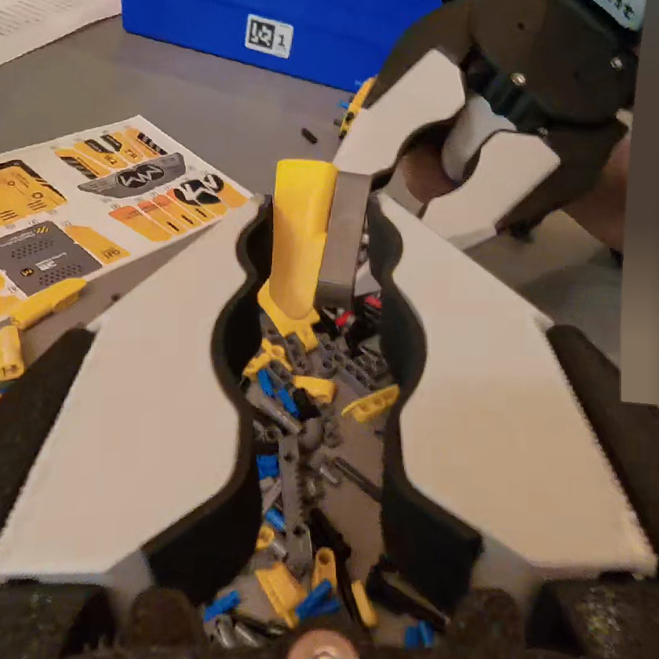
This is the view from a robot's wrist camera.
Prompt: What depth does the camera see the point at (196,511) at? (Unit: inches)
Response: Roughly 2.8 in from the viewpoint.

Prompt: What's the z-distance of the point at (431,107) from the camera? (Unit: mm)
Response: About 233 mm.

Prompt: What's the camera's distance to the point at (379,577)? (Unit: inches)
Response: 9.7 in from the camera.

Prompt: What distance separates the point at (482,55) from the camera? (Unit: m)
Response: It's about 0.237 m away.

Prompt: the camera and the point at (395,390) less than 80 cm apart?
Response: Yep.

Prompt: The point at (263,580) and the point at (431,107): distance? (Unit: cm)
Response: About 18.5 cm apart.

